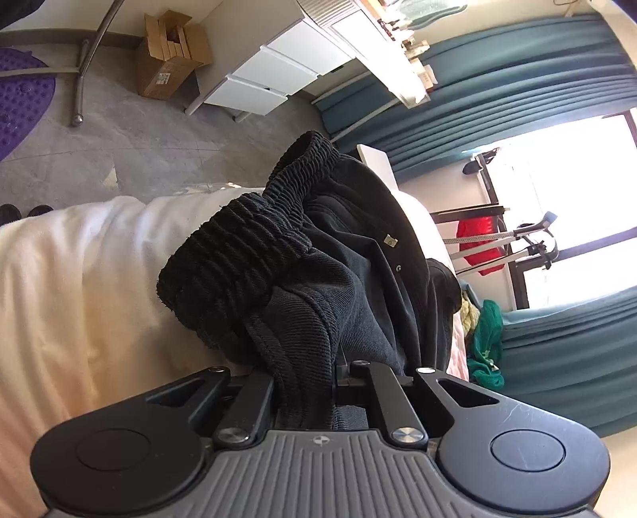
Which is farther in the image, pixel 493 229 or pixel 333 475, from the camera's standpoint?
pixel 493 229

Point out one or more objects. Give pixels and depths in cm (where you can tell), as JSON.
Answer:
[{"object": "ribbed elastic waistband", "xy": [239, 263]}, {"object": "purple mat", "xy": [20, 92]}, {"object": "cream bedsheet", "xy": [80, 279], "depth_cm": 14.6}, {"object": "cardboard box", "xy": [167, 60], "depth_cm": 71.6}]

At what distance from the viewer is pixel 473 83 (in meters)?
1.446

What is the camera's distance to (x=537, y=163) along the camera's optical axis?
1.594m

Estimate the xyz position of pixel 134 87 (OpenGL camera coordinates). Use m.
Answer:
(-0.723, 0.734, -0.806)

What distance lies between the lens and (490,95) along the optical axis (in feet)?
4.626

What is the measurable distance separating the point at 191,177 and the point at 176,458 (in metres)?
1.124

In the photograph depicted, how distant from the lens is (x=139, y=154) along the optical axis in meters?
0.815

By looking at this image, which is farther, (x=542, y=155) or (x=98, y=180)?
(x=542, y=155)

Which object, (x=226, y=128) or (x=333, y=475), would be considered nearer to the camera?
(x=333, y=475)

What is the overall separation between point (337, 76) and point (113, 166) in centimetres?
158.1

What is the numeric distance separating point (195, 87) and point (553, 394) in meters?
2.925

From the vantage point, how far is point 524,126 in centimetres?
135.0

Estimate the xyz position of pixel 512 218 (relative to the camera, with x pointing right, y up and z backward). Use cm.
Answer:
(138.1, 42.2, -178.3)

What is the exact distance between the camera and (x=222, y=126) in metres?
1.161

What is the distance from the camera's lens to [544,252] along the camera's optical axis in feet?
3.354

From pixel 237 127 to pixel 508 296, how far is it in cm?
196.2

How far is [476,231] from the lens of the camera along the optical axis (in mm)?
1381
